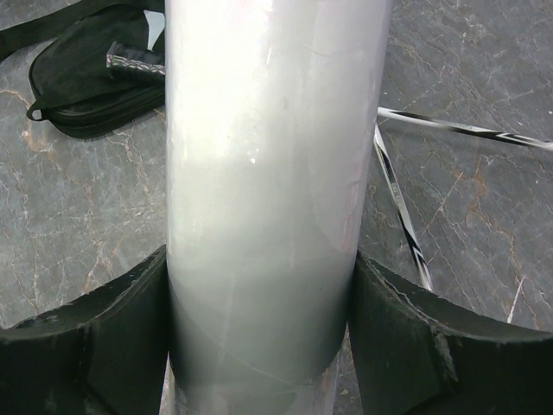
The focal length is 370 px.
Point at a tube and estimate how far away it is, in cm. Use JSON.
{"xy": [276, 173], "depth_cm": 9.1}
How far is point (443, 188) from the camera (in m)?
0.296
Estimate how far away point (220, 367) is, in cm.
10.6
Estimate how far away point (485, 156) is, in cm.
30.0
